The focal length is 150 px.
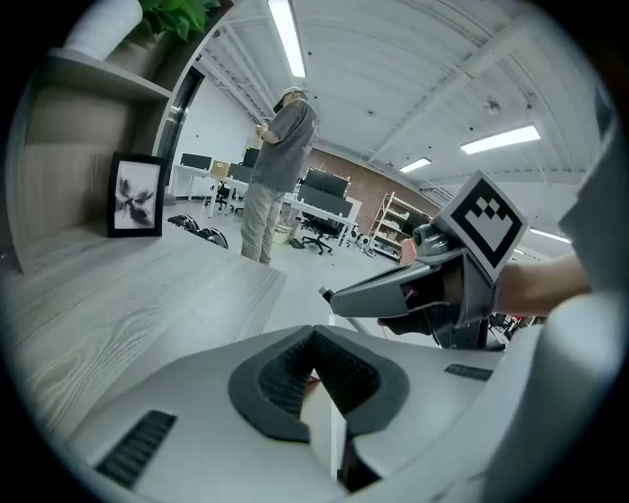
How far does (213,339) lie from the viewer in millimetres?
118

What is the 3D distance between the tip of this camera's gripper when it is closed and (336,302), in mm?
39

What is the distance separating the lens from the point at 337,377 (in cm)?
7.4

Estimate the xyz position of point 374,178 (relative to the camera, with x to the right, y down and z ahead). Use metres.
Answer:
(1.998, -2.247, 4.321)

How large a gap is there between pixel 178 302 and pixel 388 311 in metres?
0.223

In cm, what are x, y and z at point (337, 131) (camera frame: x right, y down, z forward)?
(65.1, -308.1, 329.0)

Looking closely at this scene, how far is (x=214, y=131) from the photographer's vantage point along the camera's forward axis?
244.7cm

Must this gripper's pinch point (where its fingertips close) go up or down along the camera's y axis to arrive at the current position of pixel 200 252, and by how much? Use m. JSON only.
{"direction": "up", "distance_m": 0.044}

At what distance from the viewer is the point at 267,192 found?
0.928 m

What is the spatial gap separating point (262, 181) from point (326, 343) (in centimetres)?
99.9

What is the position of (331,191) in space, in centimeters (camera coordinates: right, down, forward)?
(27.3, -82.6, 206.1)

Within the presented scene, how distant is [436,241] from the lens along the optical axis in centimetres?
10.7

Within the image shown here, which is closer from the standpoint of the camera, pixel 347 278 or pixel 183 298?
pixel 183 298

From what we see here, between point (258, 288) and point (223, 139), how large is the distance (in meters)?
4.257

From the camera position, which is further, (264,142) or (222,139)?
(222,139)

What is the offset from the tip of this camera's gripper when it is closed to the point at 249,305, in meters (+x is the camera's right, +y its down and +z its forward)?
(-0.092, 0.023, 0.071)

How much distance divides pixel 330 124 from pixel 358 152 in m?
1.439

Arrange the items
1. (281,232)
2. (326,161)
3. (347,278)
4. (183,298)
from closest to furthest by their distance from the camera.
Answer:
(183,298)
(347,278)
(281,232)
(326,161)

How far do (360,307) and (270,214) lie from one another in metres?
1.130

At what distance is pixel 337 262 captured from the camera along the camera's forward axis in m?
2.518

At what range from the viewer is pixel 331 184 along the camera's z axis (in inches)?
80.23

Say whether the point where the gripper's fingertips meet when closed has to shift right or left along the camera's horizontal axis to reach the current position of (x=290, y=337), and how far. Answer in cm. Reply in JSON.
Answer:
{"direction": "left", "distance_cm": 2.2}

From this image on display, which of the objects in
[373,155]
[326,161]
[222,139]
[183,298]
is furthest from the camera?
[326,161]

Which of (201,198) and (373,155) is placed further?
(373,155)

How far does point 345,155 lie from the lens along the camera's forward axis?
4.178 meters

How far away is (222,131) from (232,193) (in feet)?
5.440

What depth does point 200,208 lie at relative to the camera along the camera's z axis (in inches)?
100.38
